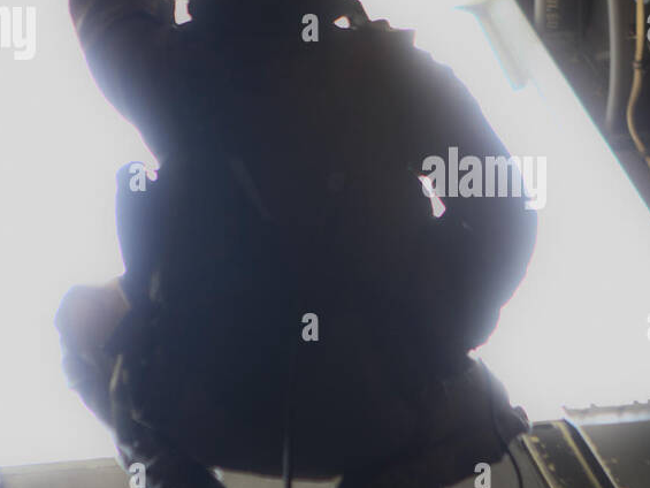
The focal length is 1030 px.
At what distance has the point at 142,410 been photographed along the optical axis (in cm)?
276

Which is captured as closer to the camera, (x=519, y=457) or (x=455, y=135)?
(x=455, y=135)

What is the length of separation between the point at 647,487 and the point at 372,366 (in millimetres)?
1378

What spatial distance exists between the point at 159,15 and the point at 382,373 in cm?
110

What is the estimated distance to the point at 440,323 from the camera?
278 centimetres

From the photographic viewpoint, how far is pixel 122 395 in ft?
9.38

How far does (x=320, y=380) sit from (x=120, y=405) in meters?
0.60

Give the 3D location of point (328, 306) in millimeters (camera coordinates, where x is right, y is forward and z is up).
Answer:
(12, 2706, -162)

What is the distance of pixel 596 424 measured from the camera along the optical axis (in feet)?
12.7

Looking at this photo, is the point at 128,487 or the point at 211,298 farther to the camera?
the point at 128,487

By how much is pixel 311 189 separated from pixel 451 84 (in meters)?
0.48

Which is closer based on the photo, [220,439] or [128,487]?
[220,439]

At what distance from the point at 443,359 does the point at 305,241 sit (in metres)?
0.49

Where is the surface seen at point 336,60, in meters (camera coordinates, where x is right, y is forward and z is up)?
(0.03, 2.75, 0.48)

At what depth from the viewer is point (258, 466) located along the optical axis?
276 cm

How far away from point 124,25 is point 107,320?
826 mm

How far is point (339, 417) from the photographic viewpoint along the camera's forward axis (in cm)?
266

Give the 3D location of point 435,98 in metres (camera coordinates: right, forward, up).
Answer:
(0.30, 2.77, 0.39)

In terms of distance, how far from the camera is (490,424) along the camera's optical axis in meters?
2.85

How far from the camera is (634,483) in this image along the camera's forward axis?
3.50 m

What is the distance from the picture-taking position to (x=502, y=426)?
9.43 feet
